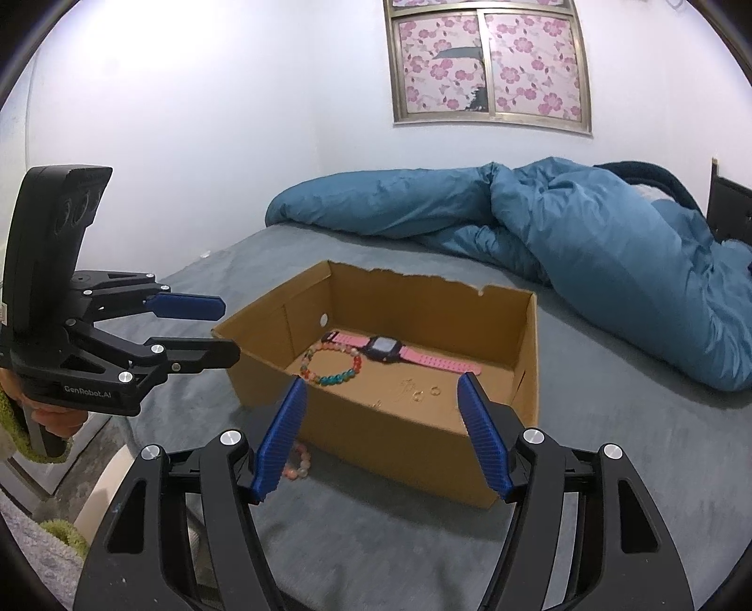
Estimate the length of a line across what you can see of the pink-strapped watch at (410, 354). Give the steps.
Actual span ≈ 22.6 cm
Opposite edges: (322, 338), (480, 367)
Apparent span = √((480 - 322)² + (367 - 338)²) = 161 px
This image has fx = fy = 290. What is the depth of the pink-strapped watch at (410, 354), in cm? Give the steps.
Depth = focal length · actual span / apparent span = 290 · 22.6 / 161 = 40.7 cm
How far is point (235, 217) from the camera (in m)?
1.54
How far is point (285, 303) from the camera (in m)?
0.35
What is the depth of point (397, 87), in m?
1.61
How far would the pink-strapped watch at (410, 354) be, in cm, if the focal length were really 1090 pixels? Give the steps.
Depth = focal length · actual span / apparent span = 1090 · 22.6 / 161 = 153.0 cm
